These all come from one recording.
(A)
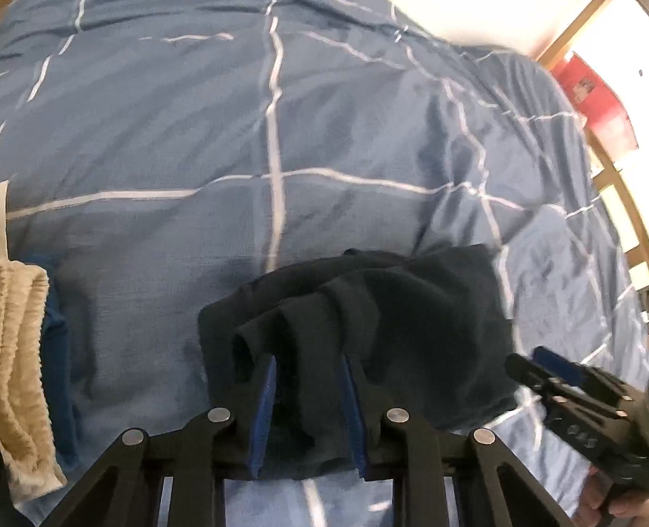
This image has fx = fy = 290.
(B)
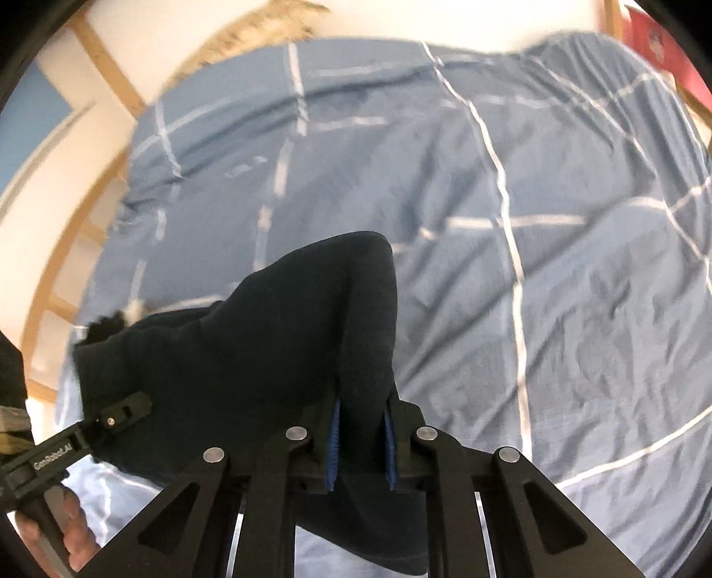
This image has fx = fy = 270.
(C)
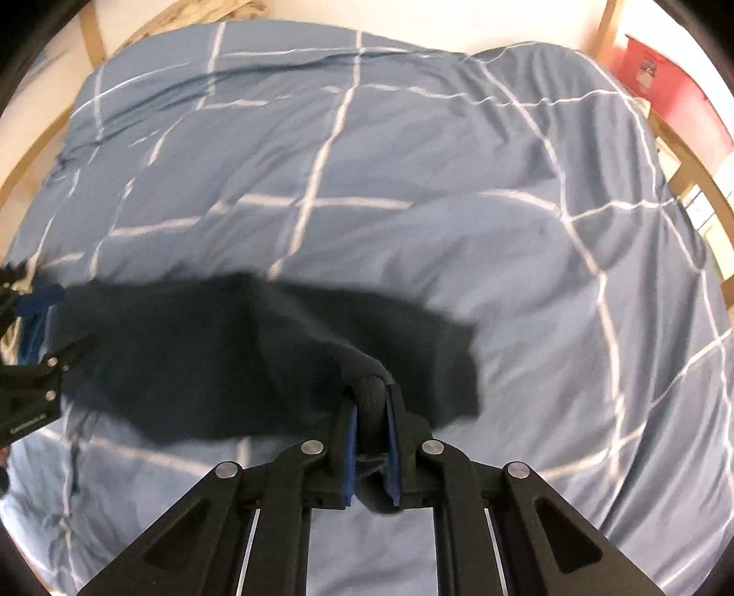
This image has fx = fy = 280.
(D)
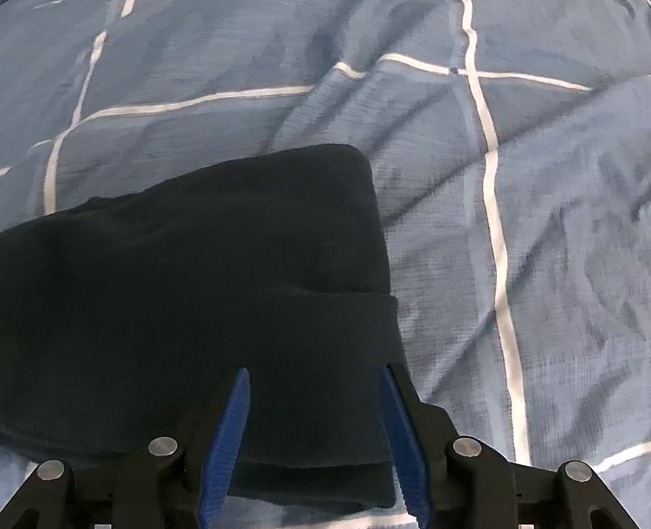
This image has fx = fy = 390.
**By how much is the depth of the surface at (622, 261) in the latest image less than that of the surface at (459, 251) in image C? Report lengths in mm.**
57

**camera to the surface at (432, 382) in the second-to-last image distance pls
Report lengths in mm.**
185

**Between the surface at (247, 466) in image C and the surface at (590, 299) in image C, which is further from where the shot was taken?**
surface at (590, 299) in image C

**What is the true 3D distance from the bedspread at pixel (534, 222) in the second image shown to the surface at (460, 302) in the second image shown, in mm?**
142

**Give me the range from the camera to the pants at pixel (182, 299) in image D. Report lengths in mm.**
147

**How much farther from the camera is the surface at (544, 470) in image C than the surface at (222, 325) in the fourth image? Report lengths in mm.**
27

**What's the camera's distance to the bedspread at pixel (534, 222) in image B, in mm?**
259

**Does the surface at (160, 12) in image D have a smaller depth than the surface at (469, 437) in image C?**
no

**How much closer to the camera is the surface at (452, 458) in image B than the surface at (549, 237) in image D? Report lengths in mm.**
146

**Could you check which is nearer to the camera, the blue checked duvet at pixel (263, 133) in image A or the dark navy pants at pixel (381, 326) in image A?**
dark navy pants

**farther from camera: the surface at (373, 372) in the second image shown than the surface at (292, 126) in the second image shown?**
no

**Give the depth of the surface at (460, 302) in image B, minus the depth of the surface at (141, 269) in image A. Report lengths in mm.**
83

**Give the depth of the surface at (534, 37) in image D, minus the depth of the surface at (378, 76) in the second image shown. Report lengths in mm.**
-183

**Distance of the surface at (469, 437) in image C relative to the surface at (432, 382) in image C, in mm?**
59

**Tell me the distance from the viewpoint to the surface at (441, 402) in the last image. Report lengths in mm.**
177

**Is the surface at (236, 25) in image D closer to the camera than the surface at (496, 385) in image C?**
no

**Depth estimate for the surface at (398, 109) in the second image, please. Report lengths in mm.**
399

